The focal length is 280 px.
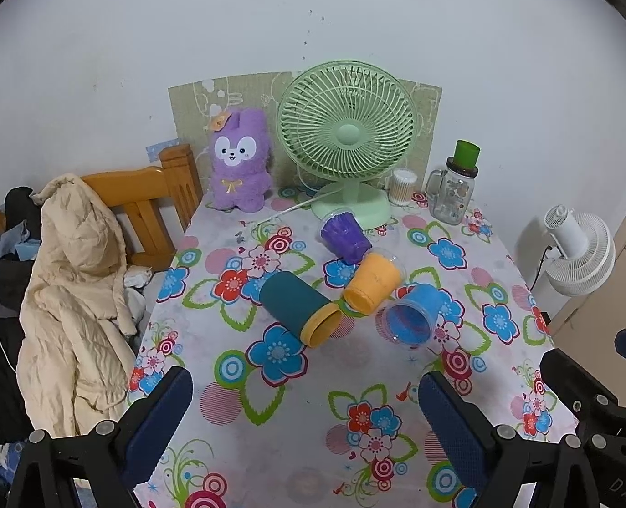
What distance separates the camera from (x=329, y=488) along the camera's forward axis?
23.3 cm

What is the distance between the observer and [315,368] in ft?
1.146

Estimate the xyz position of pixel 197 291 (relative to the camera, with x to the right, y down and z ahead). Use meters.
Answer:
(-0.197, 0.060, 0.444)

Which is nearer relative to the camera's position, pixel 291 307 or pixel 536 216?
pixel 291 307

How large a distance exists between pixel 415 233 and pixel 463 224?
0.152 meters

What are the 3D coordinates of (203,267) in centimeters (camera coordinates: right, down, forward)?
(-19.9, 2.1, 48.6)

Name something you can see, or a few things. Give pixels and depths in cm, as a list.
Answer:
- green desk fan (347, 140): 39.7 cm
- orange cup (372, 284): 38.8 cm
- purple cup (345, 236): 46.7 cm
- blue cup (413, 320): 39.8 cm
- coat-draped wooden chair (74, 268): 53.8 cm
- purple plush toy (240, 163): 54.4 cm

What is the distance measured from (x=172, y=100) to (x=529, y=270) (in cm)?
134.1

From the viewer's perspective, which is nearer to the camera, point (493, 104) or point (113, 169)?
point (493, 104)

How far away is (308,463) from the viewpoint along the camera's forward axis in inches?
10.08

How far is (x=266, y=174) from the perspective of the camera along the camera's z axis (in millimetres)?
586

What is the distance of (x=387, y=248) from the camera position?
527 mm

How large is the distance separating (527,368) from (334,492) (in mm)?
356

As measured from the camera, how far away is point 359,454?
264 millimetres

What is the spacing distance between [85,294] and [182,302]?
325 millimetres

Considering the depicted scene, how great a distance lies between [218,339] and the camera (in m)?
0.378

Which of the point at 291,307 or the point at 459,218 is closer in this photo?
the point at 291,307

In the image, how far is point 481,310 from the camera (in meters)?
0.418
